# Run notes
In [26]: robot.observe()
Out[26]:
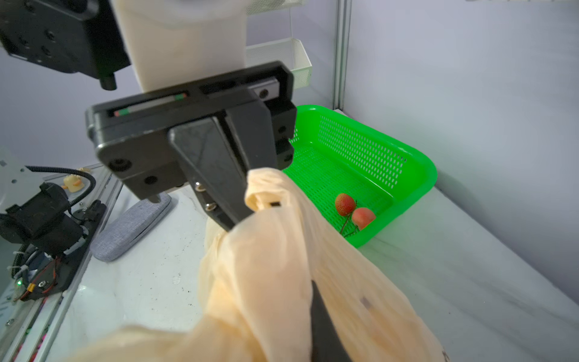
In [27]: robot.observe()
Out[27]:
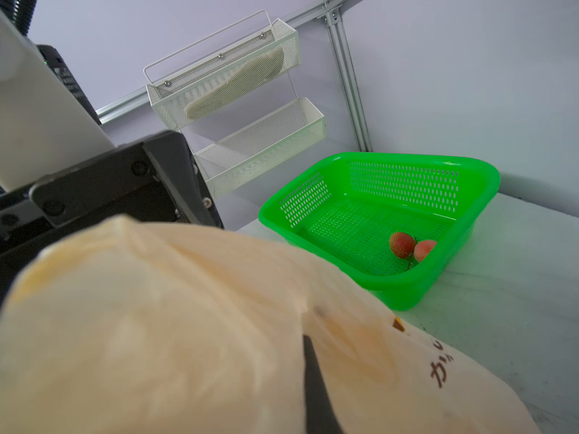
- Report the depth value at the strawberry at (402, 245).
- Estimated at 38.1 cm.
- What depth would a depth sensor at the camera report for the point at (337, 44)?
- About 65.0 cm.
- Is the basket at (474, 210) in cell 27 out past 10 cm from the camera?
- yes
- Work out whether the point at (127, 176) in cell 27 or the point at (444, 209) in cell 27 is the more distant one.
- The point at (444, 209) in cell 27 is the more distant one.
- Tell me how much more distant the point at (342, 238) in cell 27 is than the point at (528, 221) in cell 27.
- The point at (342, 238) in cell 27 is farther by 13.8 cm.
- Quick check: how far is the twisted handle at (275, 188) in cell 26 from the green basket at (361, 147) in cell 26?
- About 41.5 cm, straight-line.
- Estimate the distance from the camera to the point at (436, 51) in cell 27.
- Somewhere near 43.4 cm.
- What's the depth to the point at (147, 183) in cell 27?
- Around 12.5 cm.
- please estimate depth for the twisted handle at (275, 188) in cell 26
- Around 8.2 cm.
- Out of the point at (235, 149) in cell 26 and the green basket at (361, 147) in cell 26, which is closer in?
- Should be the point at (235, 149) in cell 26.
